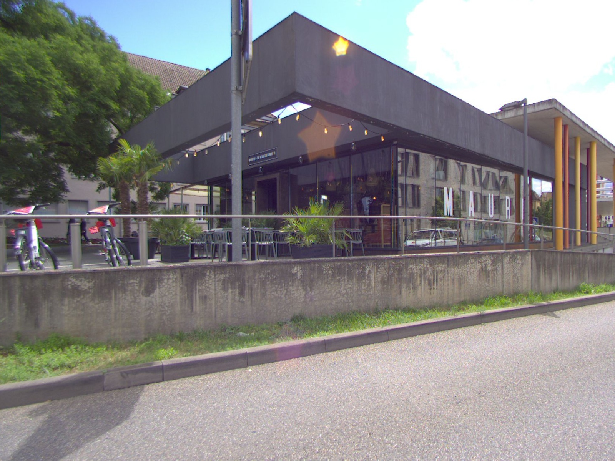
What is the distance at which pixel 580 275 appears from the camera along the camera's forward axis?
962 centimetres

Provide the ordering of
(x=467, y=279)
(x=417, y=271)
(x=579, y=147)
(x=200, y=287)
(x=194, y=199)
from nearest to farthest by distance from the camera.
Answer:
(x=200, y=287) → (x=417, y=271) → (x=467, y=279) → (x=579, y=147) → (x=194, y=199)

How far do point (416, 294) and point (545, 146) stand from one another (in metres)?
14.6

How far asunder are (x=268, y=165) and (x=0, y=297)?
10.9m

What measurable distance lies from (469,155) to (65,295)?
1218 centimetres

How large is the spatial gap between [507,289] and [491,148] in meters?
6.56

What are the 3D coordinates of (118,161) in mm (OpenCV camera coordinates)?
(-5126, -1811, 10471)

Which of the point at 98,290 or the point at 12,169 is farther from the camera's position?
the point at 12,169

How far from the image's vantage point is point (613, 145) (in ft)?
74.5

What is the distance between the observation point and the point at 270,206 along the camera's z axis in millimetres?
13117

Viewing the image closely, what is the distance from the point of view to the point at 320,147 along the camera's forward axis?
1158cm

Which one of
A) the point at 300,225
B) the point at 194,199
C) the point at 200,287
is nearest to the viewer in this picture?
the point at 200,287

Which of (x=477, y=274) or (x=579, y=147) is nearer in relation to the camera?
(x=477, y=274)

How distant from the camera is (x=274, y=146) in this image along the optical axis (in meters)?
13.2

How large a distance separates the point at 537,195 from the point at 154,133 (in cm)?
1641

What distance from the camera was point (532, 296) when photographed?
7419 mm

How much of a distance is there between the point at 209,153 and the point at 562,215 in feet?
53.7

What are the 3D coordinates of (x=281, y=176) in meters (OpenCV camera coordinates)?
(-0.95, -1.85, 13.64)

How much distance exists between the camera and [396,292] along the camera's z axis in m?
6.67

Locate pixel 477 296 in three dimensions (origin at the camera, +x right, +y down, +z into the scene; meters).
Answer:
(3.44, 1.28, 7.53)

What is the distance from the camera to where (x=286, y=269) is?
5719 mm

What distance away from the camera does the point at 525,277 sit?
826cm

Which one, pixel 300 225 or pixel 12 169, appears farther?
pixel 12 169
